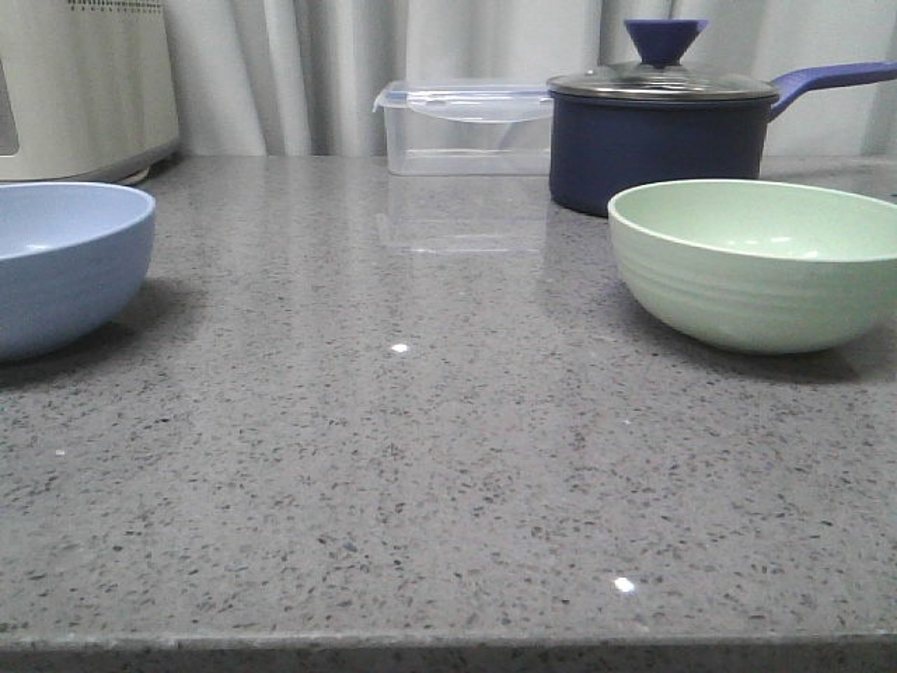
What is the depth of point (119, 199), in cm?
35.6
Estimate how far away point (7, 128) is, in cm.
48.8
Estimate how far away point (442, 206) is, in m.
0.656
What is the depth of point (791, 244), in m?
0.359
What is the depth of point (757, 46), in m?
0.775
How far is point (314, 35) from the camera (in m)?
0.803
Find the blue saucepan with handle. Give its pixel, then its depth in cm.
(641, 121), 47.3 cm
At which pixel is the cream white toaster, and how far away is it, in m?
(91, 84), 0.522 m
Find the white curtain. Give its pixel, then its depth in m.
(258, 77), 0.789 m
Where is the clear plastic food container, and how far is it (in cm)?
(480, 128), 81.6 cm
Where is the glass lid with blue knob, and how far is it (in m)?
(662, 75), 0.516 m
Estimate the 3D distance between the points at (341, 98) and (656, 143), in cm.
40.8
